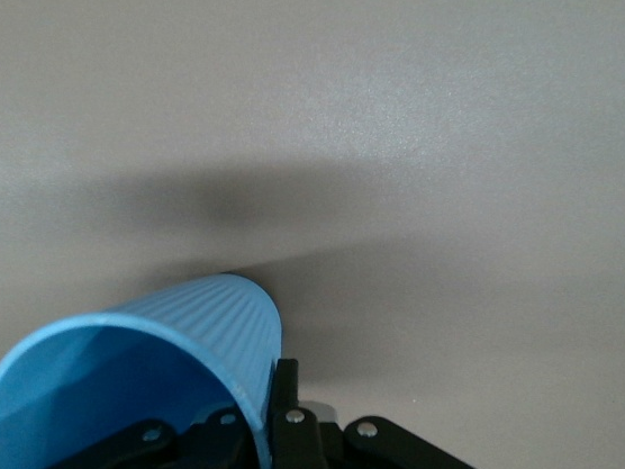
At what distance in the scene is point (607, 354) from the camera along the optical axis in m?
0.223

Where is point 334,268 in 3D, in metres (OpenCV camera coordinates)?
(0.011, 0.017, 0.217)

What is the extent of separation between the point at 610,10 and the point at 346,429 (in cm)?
21.2

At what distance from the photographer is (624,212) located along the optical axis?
21.0 centimetres

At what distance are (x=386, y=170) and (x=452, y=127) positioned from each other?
0.036 meters

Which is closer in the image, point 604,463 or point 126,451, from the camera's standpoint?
point 126,451

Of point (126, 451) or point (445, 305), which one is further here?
point (445, 305)

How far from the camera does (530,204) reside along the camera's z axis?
0.210m

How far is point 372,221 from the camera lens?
0.213 meters

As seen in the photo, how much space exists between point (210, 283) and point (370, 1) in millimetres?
146

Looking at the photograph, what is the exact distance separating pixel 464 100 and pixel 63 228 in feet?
0.676

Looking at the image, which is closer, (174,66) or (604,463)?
(174,66)

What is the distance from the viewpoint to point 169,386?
200mm

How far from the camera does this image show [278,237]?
0.215m

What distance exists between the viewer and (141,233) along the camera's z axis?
0.215 m

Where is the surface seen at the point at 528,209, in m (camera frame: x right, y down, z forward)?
(0.104, -0.012, 0.211)

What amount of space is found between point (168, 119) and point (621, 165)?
0.709 feet

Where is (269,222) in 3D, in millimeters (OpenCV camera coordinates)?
(-21, -6, 214)

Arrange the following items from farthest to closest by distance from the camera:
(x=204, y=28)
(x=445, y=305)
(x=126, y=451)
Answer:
1. (x=445, y=305)
2. (x=204, y=28)
3. (x=126, y=451)

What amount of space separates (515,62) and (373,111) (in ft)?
0.223

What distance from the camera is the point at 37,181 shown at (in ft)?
0.693

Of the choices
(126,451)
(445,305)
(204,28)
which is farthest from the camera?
(445,305)

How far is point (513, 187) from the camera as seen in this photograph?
20.9cm
